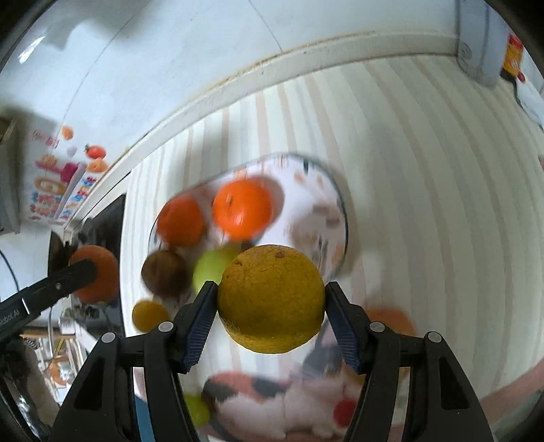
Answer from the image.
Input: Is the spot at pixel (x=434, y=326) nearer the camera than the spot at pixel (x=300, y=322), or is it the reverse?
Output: the spot at pixel (x=300, y=322)
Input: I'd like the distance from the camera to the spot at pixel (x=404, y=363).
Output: 63 millimeters
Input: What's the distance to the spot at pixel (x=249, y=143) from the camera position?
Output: 272 millimeters
